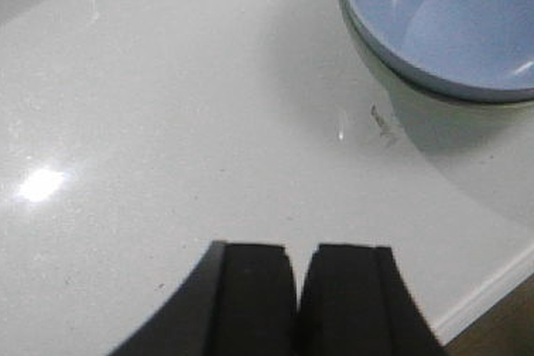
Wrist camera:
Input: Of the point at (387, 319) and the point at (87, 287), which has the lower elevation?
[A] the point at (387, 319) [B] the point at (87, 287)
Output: [B]
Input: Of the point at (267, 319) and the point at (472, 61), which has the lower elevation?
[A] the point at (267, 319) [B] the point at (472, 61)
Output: [B]
